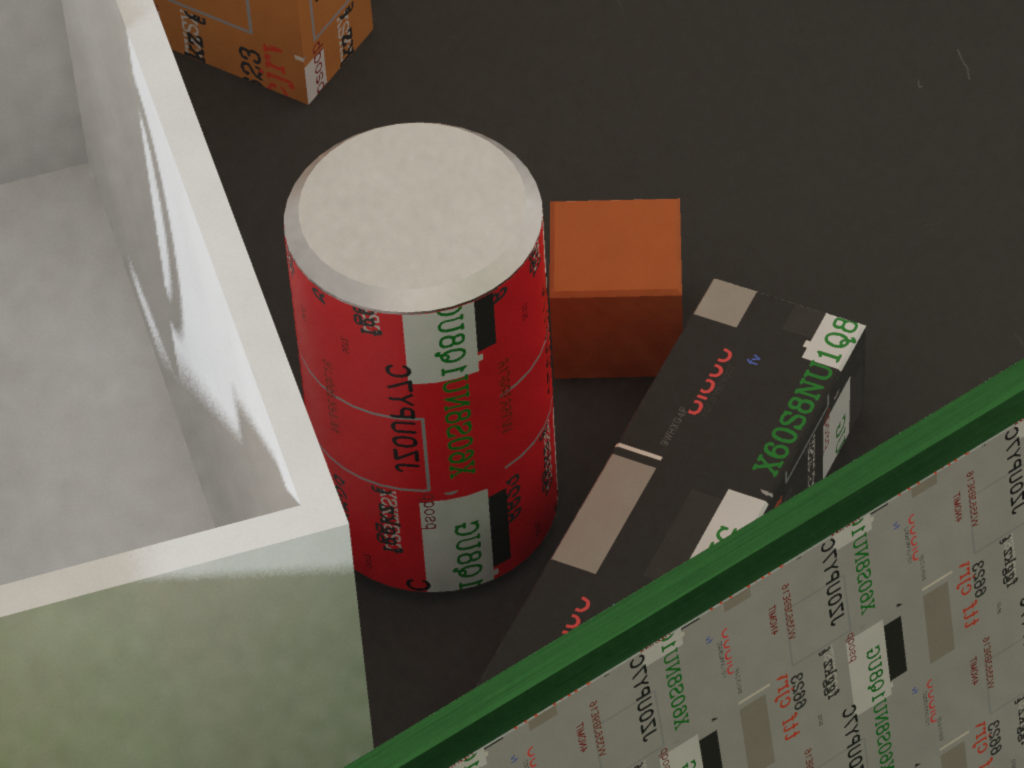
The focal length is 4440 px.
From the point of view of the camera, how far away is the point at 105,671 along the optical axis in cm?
101.0

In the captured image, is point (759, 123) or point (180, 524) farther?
point (759, 123)

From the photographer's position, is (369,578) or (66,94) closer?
(369,578)

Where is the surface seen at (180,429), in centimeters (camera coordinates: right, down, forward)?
(-9.2, 1.3, 123.9)

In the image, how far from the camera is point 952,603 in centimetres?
99.6

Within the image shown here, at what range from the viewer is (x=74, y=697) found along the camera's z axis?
1.014 meters

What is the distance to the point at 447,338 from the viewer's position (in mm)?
1119

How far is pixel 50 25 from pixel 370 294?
19.6 cm

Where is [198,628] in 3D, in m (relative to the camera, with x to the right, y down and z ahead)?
(-0.071, 0.056, 1.009)

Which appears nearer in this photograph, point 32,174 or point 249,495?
point 249,495

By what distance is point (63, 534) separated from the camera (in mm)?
1216

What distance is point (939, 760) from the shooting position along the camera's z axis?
3.354 feet

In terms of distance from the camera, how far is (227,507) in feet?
3.831

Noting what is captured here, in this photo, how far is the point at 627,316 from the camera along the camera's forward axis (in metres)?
1.228

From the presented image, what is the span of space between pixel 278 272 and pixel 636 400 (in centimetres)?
11.5

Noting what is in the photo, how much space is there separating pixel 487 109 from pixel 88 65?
14.3cm

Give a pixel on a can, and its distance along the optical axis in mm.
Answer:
(427,351), 1122 mm

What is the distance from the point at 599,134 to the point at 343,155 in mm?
185
